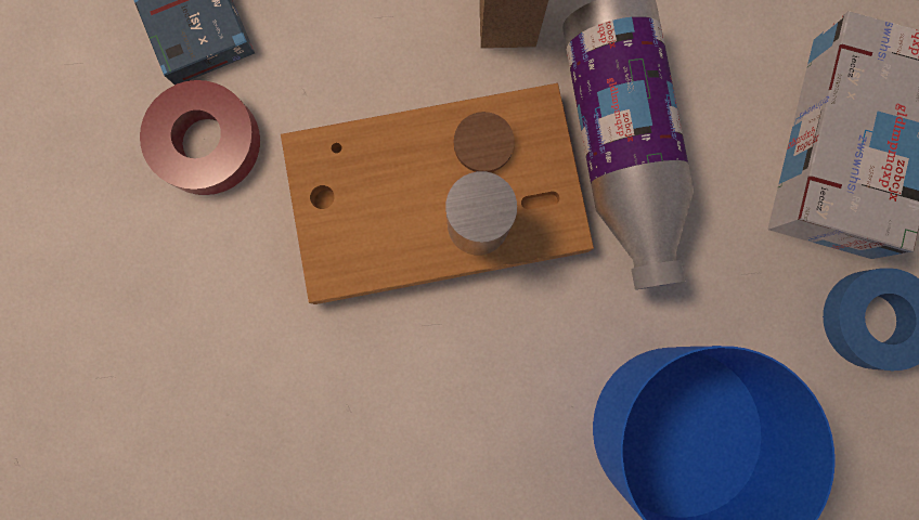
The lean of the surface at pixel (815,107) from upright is 0°.
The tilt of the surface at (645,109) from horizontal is 3°.
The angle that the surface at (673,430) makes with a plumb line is 90°.
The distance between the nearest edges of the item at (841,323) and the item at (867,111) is 8mm.
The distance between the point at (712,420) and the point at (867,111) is 212mm.
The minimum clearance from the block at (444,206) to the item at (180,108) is 19mm.
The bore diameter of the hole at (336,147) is 7mm.
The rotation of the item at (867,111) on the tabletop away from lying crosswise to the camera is 74°.
